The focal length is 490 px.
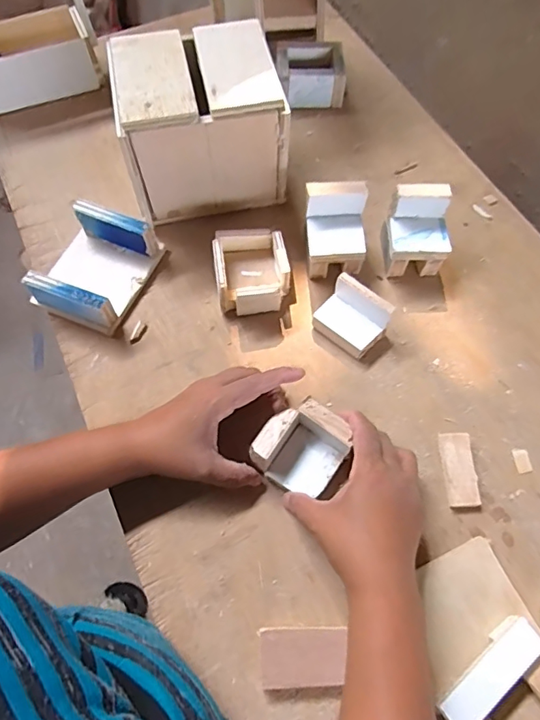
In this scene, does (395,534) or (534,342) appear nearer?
(395,534)

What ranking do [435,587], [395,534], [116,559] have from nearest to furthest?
[395,534]
[435,587]
[116,559]

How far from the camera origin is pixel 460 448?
439 millimetres

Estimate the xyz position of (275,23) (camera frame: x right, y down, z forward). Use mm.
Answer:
(7, -421, 616)

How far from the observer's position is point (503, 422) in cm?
46.0

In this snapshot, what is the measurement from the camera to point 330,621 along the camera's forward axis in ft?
1.278

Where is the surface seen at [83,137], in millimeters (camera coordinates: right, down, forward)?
(-232, -276, 612)

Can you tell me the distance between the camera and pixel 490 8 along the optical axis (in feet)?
2.239

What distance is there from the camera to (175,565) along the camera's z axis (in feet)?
1.341

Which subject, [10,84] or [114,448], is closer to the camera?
[114,448]

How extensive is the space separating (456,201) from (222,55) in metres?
0.297

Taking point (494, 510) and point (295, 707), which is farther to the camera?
point (494, 510)

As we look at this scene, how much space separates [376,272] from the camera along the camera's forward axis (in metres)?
0.535

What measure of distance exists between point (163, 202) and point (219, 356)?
181mm

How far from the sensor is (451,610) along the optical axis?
385 millimetres

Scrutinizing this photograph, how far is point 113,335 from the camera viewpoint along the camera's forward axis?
501 millimetres

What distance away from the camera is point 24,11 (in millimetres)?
612

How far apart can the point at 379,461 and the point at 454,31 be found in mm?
710

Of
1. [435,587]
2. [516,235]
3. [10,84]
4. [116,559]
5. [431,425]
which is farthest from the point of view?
[116,559]

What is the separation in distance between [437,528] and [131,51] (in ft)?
1.722

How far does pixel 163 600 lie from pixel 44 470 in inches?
5.56

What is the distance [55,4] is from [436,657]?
0.818 m

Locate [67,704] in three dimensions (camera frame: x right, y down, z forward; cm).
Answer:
(-9.4, 16.0, 22.9)
